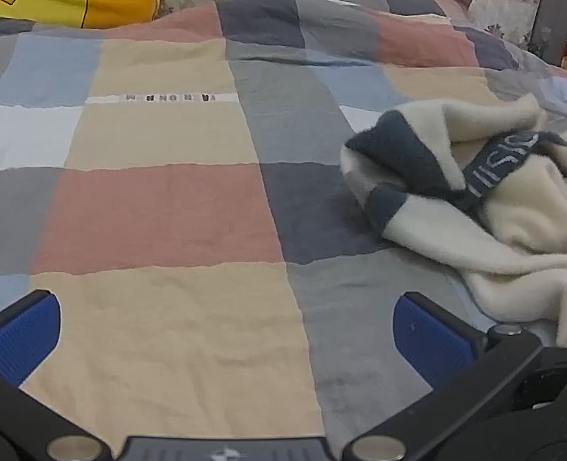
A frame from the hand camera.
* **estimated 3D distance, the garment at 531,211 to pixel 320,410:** 13 in
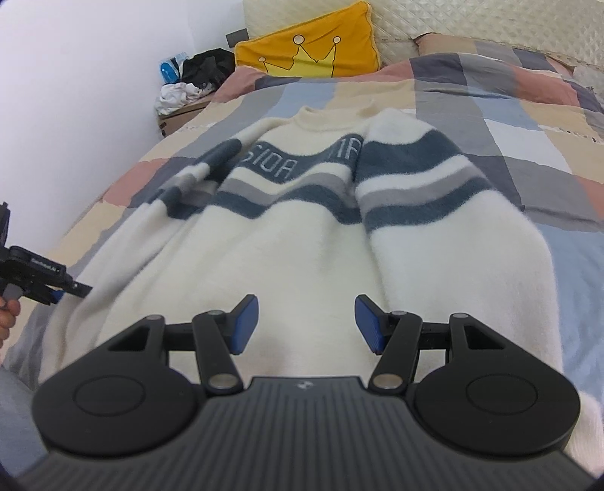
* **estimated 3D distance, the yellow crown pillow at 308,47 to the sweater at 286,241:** 39 in
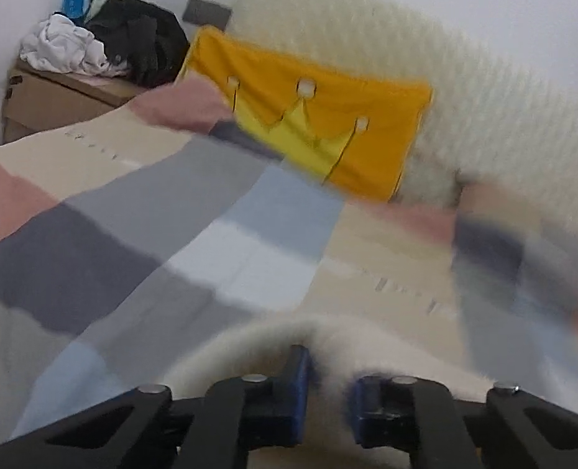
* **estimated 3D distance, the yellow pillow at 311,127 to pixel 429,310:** 23 in
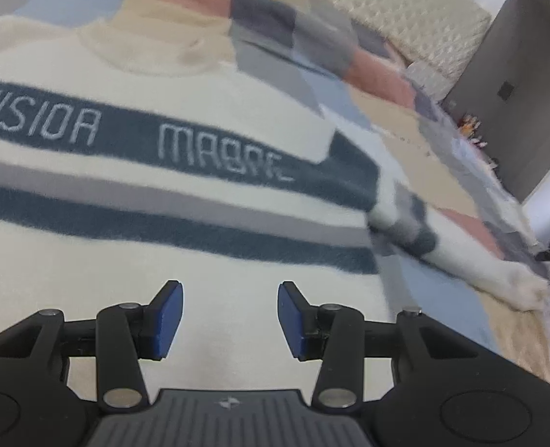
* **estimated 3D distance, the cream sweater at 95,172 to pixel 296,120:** 12 in
